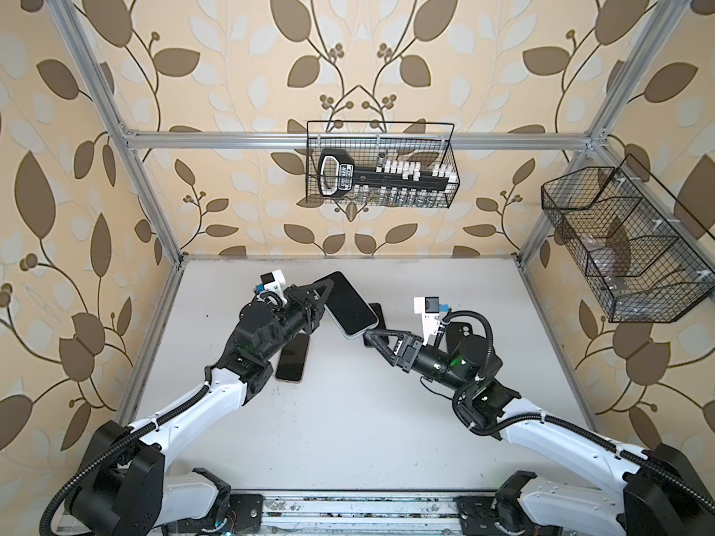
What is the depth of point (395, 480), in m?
0.802
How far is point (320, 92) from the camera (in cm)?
85.9
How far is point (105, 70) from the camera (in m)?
0.830
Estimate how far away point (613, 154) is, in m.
0.873
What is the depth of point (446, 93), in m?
0.861
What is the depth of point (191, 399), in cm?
52.2
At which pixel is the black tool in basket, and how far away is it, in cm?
(338, 176), 85.2 cm
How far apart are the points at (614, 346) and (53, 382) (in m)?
1.254
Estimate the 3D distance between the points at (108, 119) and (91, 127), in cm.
5.1
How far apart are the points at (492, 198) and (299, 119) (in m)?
0.614
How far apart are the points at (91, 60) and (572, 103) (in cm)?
110.6
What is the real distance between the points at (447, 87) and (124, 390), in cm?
111.9
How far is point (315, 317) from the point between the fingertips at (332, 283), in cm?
8.9
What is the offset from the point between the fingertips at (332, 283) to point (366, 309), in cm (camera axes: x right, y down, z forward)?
6.5, 5.2, -3.5
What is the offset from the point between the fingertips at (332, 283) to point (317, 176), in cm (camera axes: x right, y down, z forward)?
-3.3, -25.5, 10.8
